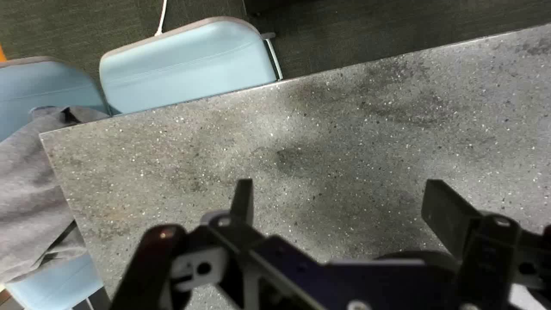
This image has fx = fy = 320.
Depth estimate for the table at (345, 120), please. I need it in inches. Looks like 14.7 inches.
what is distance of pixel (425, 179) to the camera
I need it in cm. It's 39.4 centimetres away.
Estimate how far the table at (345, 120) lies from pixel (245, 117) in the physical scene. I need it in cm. Estimated: 11.9 centimetres.
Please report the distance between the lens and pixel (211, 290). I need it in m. Roughly 0.451 metres from the viewpoint.
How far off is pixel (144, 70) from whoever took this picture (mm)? Looks like 813 millimetres.
